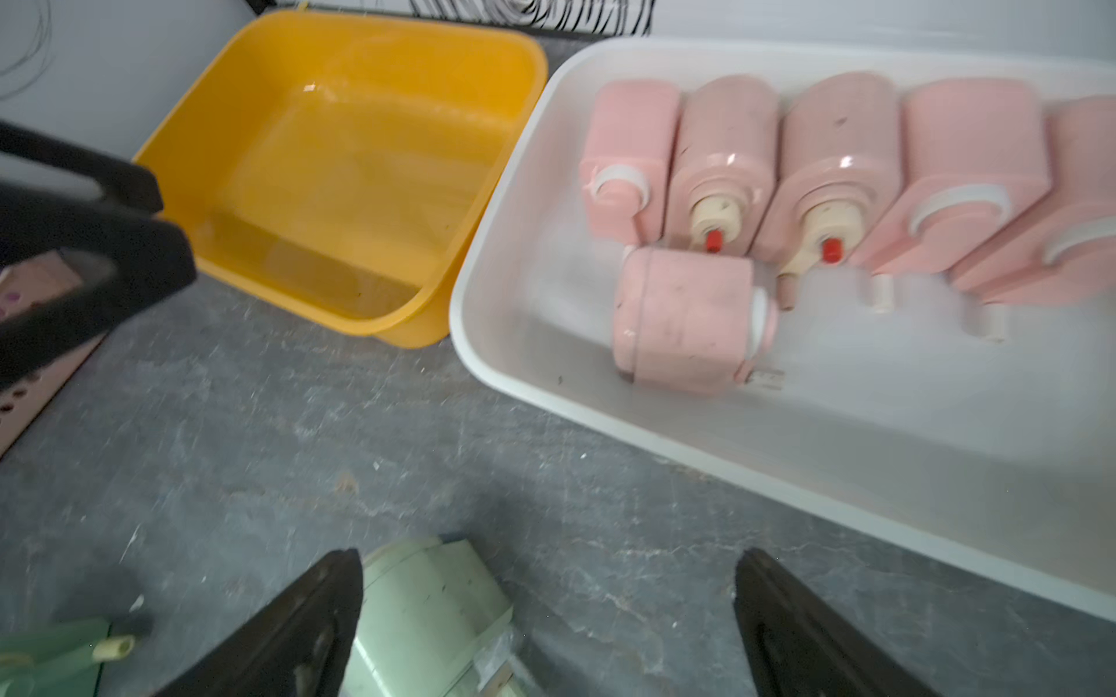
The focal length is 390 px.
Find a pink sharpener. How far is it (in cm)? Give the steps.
Position in the image: (695, 323)
Edges: (615, 311), (774, 332)
Span in pixels = √((774 − 615)² + (332 − 311)²) = 160 px
True span ≈ 7.5 cm
Depth = focal length × true span ÷ span in pixels = 390 × 7.5 ÷ 160 = 18.3 cm
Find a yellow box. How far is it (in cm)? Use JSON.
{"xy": [327, 155], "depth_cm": 40.0}
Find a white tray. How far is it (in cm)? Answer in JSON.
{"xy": [939, 439], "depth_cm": 21.4}
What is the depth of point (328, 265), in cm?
35.1
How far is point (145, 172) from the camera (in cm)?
15.5
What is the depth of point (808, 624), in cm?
7.0
